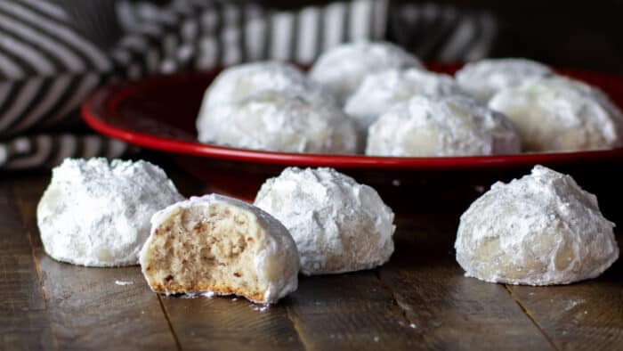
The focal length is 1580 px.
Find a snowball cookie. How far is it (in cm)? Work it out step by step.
Location: (535, 233)
Endpoints: (457, 237), (611, 230)
Span in the image = sqrt((611 - 457)^2 + (237 - 230)^2) = 154 px
Real span ≈ 3.8 cm
Depth = focal length * real span / span in the image = 1580 * 3.8 / 154 = 39.0 cm
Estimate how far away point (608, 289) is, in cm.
38.6
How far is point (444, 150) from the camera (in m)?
0.436
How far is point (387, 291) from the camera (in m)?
0.385
